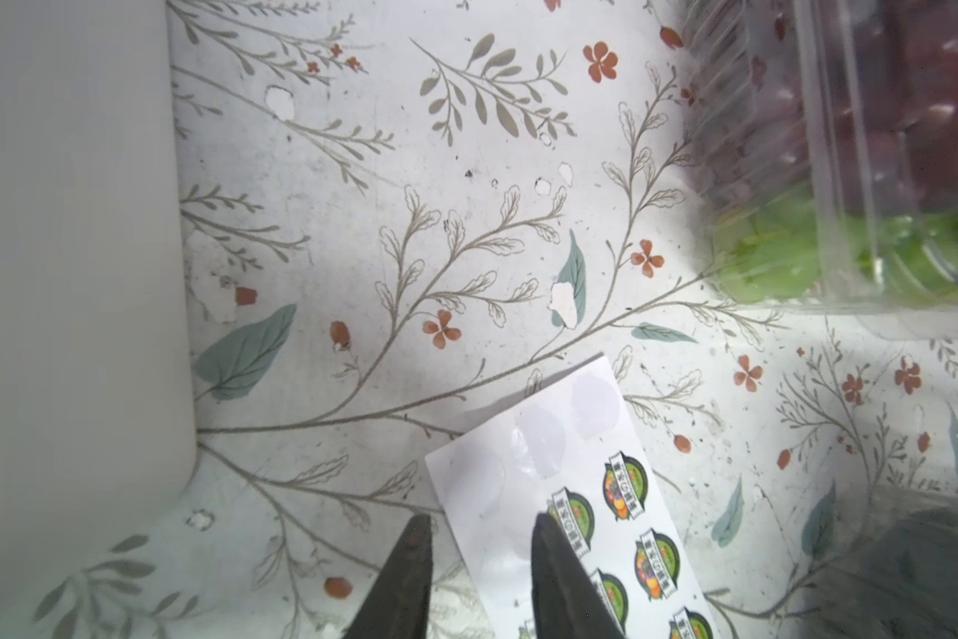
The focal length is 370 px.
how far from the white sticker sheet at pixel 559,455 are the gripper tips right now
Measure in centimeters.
4.3
